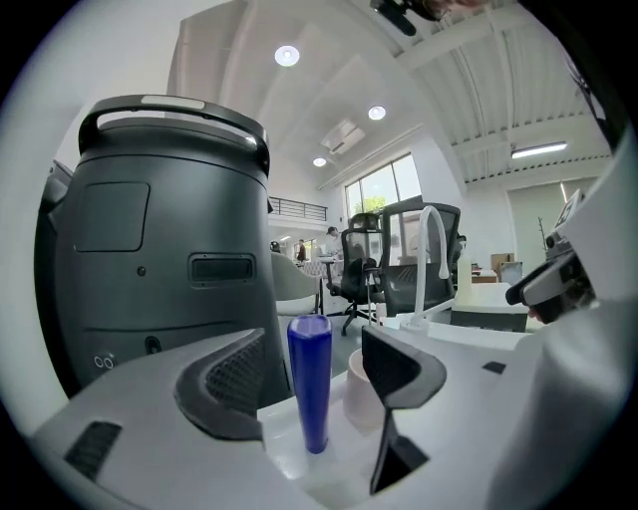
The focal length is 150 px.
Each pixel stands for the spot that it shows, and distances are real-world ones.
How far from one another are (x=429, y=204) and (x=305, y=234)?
20.471ft

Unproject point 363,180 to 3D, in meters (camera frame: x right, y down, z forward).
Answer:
(1.998, -3.151, 5.714)

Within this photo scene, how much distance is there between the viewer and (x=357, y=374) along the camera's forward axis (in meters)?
0.154

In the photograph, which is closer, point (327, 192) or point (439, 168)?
point (439, 168)

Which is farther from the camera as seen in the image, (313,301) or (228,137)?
(313,301)

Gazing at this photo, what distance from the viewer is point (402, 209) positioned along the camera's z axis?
68.6cm

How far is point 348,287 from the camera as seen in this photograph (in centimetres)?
137.1

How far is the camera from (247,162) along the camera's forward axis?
303 millimetres

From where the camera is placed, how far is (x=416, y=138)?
3506mm

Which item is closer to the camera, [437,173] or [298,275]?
[298,275]

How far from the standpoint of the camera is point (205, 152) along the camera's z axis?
0.751 ft

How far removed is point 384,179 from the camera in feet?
16.262

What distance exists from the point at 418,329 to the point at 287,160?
22.262 ft

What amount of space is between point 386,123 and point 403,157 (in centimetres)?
131.8

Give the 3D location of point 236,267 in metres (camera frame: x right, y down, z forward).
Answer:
(-0.151, 0.021, 0.272)

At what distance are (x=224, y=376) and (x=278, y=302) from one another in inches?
32.07

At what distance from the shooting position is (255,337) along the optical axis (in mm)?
93

